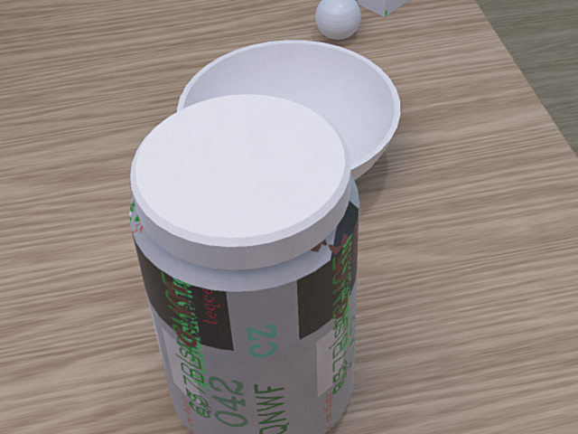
Measured in 3D, the distance from the jar at (249, 263) to the ball at (338, 18) is 305 millimetres.
The additional distance from the camera to the surface at (337, 356), beyond the jar at (249, 263), is 59 millimetres.
Between the ball at (338, 18) and the surface at (488, 259), the greater distance from the camera belongs to the ball at (338, 18).
The camera sees the surface at (283, 68) at a depth of 516 millimetres.
